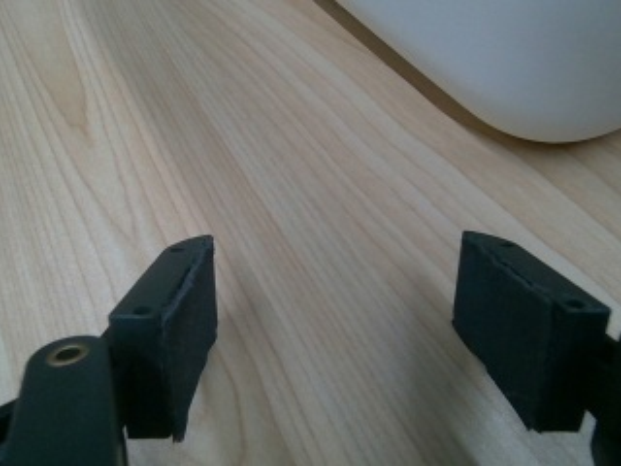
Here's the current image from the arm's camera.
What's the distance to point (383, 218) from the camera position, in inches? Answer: 4.8
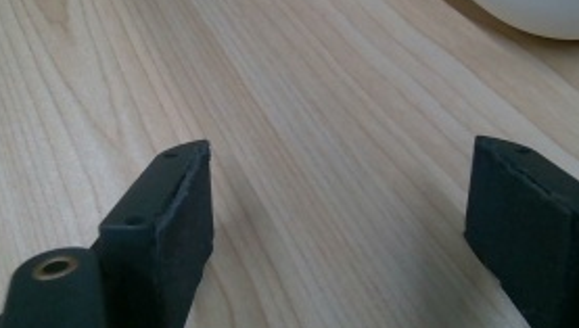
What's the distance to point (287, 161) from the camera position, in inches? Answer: 4.6
